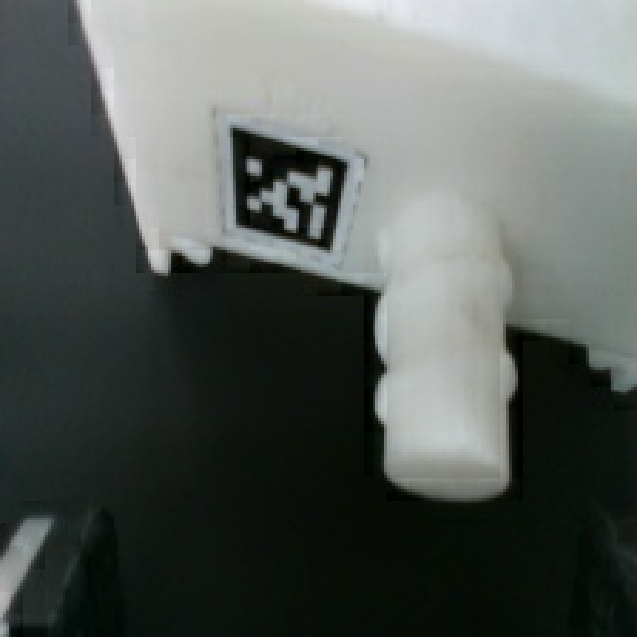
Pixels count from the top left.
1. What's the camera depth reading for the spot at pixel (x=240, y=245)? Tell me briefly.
Roughly 9.6 cm from the viewpoint.
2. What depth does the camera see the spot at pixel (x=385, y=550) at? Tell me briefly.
10.0 cm from the camera.
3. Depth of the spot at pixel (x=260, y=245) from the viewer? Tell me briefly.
It's about 9.5 cm away.
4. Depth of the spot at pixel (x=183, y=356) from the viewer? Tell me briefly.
Estimated at 10.3 cm.
